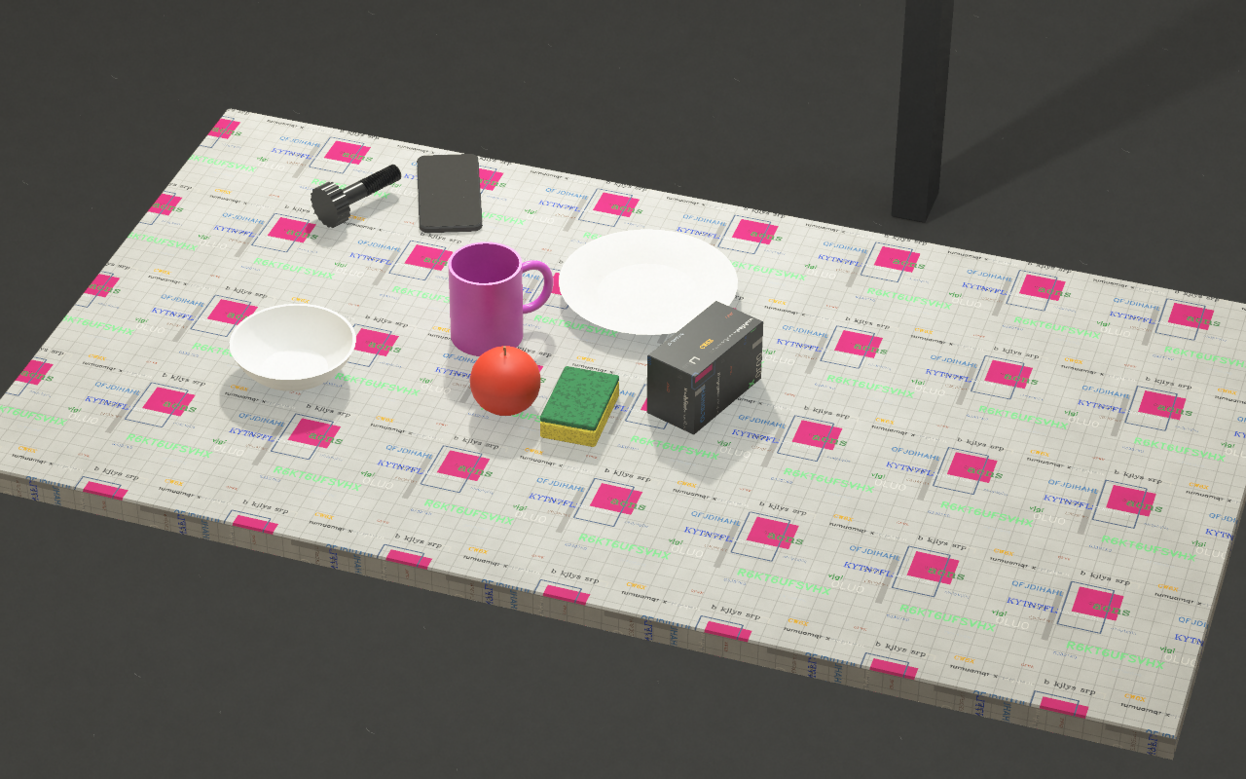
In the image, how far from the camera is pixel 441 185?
3609mm

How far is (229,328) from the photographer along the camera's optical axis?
341.2 centimetres

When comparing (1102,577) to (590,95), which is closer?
(1102,577)

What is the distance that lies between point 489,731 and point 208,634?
42.7 centimetres

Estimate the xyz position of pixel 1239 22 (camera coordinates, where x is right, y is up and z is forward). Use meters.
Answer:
(1.071, 0.636, 5.636)

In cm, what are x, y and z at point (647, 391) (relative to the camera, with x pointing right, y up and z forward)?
(2.5, -0.2, 328.5)

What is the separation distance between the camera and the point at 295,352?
3.374m

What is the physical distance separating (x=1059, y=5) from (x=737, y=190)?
0.817 metres

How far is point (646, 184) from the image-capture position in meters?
5.235

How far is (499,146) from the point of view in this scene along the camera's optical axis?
5319 millimetres

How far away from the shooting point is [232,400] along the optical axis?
10.879 feet

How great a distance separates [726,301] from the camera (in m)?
3.423

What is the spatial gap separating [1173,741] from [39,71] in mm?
3073

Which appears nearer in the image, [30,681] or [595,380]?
[595,380]

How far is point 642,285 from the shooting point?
3470 mm

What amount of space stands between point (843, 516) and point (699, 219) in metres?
0.522

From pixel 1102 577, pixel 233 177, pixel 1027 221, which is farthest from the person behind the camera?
pixel 1027 221
